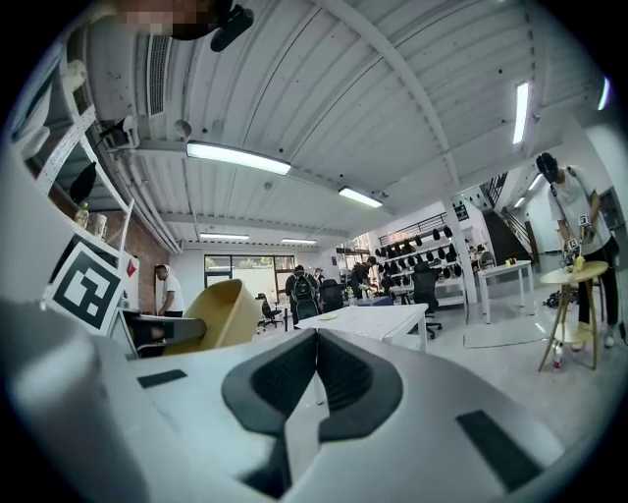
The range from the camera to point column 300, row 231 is 4.45 m.
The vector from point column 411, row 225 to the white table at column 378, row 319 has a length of 7.41 m.
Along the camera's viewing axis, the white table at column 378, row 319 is 0.78 m out.
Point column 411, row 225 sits 6.51 m from the camera.
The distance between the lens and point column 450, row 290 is 3.01 m.
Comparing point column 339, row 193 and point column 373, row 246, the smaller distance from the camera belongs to point column 339, row 193.
